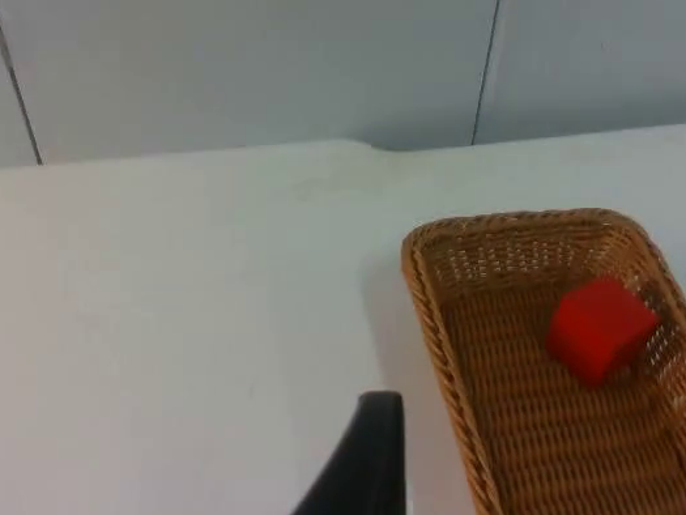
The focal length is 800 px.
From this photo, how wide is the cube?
6.8 cm
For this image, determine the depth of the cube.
Its depth is about 54.1 cm.
